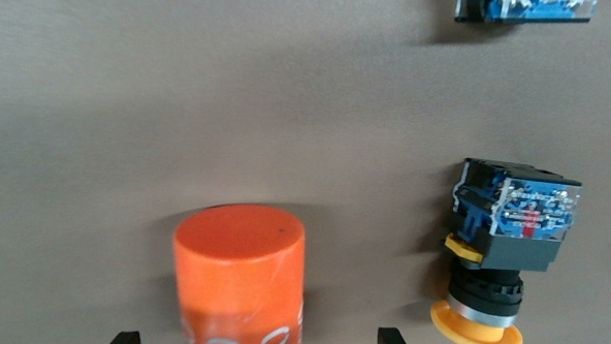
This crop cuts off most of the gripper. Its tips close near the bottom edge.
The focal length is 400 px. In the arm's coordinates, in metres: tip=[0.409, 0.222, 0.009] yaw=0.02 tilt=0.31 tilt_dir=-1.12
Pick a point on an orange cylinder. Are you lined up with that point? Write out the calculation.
Orange cylinder: at (238, 254)
Going straight down, the gripper lands at: (261, 338)
Gap right in the image ≈ -0.006 m
Gap up in the image ≈ 0.050 m
Image right, in the arm's axes = (cos(yaw), sin(yaw)) = (cos(0.02), sin(0.02)) = (1.000, 0.020)
Image up, in the arm's axes = (-sin(yaw), cos(yaw)) = (-0.020, 1.000)
Move = gap right × image right + gap up × image up = -0.006 × (1.000, 0.020) + 0.050 × (-0.020, 1.000) = (-0.007, 0.050) m
Goal = tip + move = (0.409, 0.222) + (-0.007, 0.050) = (0.402, 0.272) m
Length of the move = √((-0.007)² + 0.050²) = 0.050 m
Lined up (within 0.02 m)? 0.050 ≥ 0.02, so no
